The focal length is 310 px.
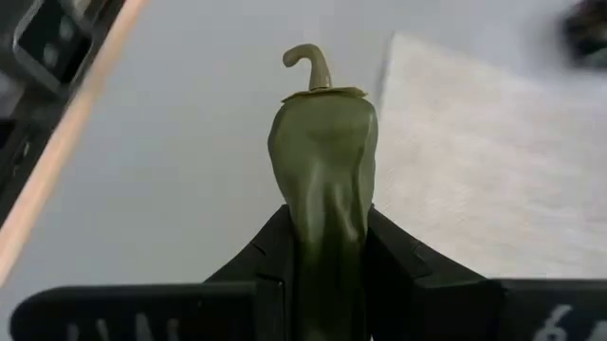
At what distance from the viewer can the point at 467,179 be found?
225mm

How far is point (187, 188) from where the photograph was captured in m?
0.188

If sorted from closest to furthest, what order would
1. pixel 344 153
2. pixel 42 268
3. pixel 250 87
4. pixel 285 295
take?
1. pixel 285 295
2. pixel 344 153
3. pixel 42 268
4. pixel 250 87

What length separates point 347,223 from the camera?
0.084 metres

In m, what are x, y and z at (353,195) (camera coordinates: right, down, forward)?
(0.014, 0.007, 0.085)

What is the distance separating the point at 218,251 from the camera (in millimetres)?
181

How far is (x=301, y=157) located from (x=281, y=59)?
163 mm

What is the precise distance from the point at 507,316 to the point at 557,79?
1.070ft

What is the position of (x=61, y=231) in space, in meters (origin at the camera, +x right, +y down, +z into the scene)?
(-0.133, 0.035, 0.169)

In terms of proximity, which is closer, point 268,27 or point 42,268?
point 42,268

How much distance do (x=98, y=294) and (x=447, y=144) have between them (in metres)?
0.238

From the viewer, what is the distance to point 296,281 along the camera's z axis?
8.1 centimetres

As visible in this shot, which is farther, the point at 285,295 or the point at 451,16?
the point at 451,16

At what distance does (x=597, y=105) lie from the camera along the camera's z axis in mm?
270

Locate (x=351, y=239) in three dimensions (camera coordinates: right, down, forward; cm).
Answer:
(1.3, 1.9, 8.3)

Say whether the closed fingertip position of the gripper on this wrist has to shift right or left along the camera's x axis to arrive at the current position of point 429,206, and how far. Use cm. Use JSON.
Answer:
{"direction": "right", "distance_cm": 7.8}

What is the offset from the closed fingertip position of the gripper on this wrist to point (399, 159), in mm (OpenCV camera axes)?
(59, -25, 110)

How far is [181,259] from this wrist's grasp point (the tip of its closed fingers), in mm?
109

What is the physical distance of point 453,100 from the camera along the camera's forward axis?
0.799 feet

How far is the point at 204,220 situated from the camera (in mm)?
185

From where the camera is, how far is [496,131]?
243mm

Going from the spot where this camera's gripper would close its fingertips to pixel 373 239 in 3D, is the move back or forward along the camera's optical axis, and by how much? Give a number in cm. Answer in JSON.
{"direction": "back", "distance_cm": 3.0}

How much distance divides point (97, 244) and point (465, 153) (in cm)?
25.0

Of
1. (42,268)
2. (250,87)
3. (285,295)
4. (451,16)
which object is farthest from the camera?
(451,16)

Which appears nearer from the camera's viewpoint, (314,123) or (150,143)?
(314,123)

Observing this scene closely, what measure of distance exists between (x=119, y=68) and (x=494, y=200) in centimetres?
27.7
